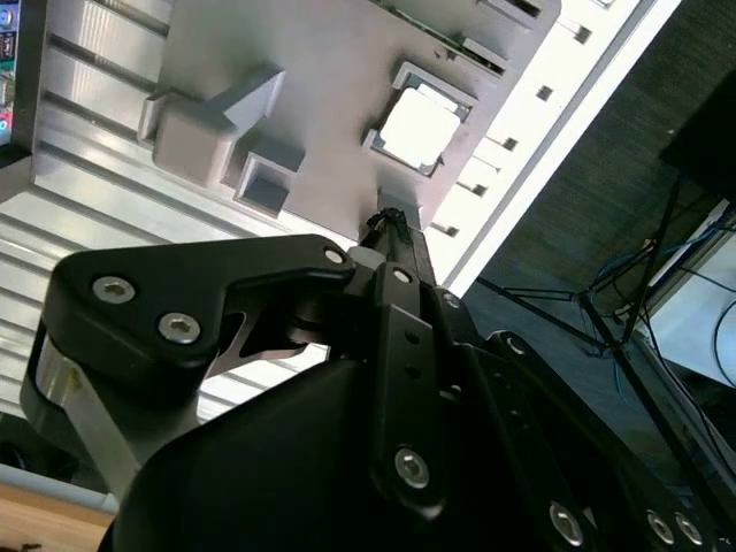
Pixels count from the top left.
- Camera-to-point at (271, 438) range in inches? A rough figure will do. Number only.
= 3
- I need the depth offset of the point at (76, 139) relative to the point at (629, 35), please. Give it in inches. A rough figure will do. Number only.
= 2
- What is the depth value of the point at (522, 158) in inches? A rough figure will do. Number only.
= 13
